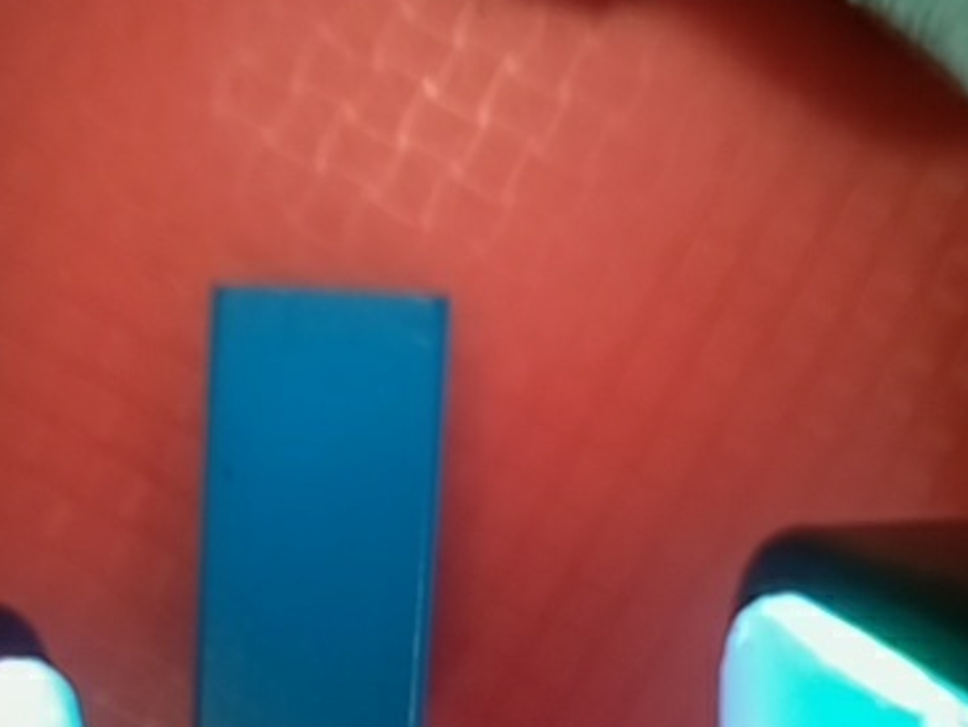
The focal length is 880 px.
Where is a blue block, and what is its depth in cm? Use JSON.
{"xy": [323, 524], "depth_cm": 10.8}
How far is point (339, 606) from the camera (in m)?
0.11
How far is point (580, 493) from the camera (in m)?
0.12
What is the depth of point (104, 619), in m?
0.12
